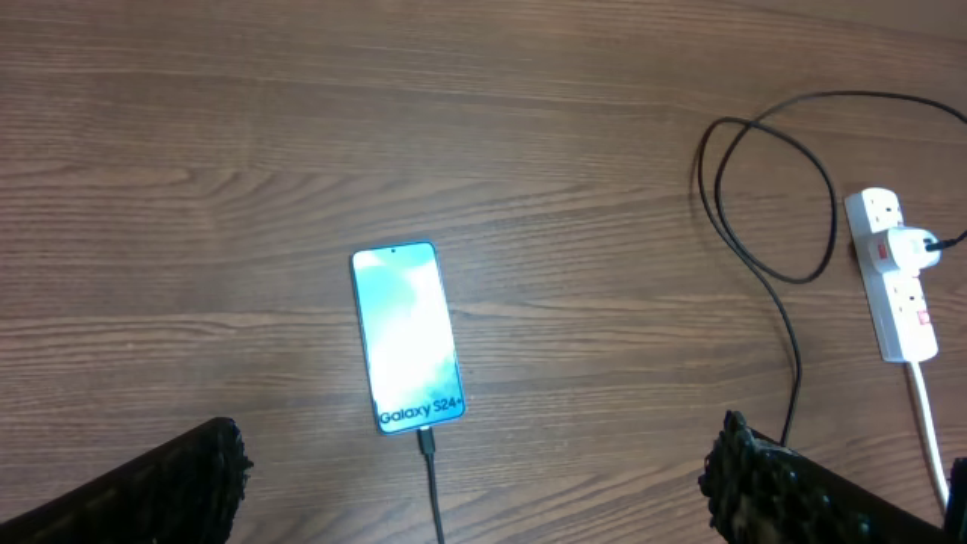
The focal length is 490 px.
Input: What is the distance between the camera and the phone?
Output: 16.6 inches
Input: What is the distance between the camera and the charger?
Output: 16.2 inches
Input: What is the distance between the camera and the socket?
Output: 22.1 inches
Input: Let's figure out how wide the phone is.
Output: 3.0 inches
